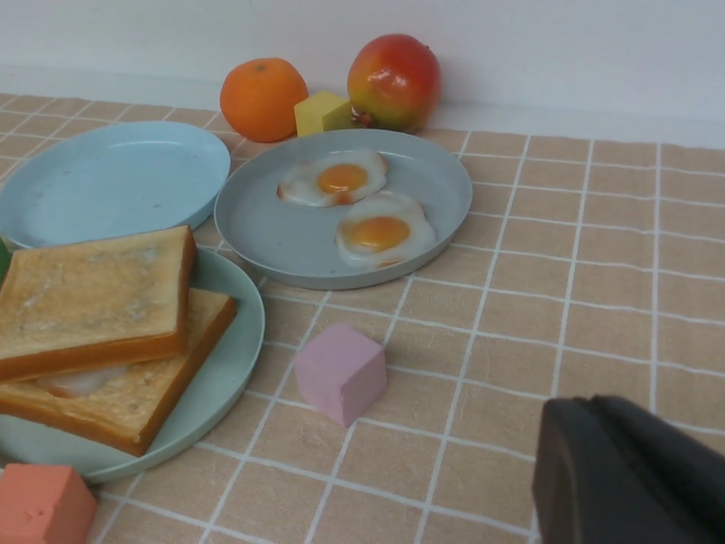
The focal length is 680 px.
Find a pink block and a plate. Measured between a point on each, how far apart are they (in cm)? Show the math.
Pink block: at (340, 361), depth: about 35.2 cm
Plate: at (279, 233), depth: about 49.3 cm
Offset in the image plane: about 8.6 cm
Depth offset = 49.3 - 35.2 = 14.1 cm
Total distance = sqrt(offset in the image plane^2 + depth offset^2) = sqrt(8.6^2 + 14.1^2) = 16.5 cm
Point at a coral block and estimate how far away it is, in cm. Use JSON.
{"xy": [41, 507], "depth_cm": 30.7}
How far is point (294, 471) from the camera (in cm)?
34.5
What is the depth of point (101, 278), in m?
0.405
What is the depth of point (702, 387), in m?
0.357
